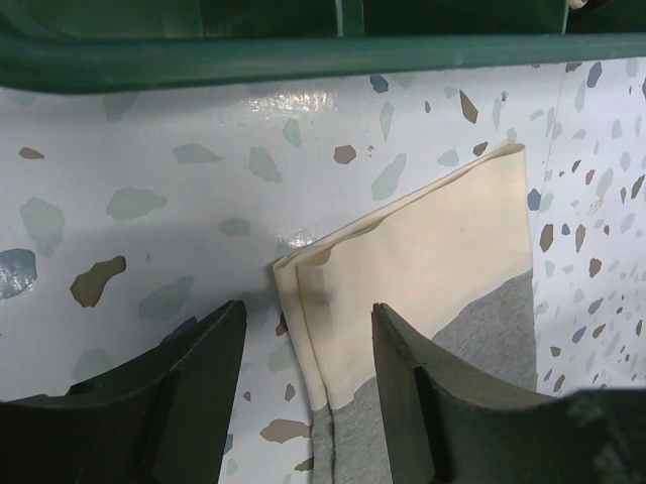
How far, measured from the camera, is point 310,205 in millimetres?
156

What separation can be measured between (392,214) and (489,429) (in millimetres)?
136

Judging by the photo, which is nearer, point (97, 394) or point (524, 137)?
point (97, 394)

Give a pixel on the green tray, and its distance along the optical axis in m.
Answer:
[303, 50], 0.054 m

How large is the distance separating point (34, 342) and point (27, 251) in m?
0.029

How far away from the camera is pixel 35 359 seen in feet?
0.397

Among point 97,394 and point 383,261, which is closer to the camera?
point 97,394

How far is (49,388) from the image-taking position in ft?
0.411

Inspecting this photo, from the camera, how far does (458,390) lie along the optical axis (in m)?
0.070

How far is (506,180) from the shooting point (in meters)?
0.212

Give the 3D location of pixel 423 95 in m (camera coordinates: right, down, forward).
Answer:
(0.041, -0.065, 0.170)

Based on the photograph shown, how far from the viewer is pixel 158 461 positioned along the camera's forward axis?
71mm

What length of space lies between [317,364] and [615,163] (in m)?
0.247

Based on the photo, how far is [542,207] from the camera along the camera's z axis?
0.777ft

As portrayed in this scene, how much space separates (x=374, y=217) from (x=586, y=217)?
0.182 m

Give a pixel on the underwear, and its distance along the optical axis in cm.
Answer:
[434,262], 20.0 cm

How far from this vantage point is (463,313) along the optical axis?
22.3cm

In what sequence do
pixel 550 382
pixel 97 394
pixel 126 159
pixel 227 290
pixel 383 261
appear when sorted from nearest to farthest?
pixel 97 394 → pixel 126 159 → pixel 227 290 → pixel 383 261 → pixel 550 382

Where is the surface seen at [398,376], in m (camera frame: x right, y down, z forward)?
(0.017, 0.032, 0.097)
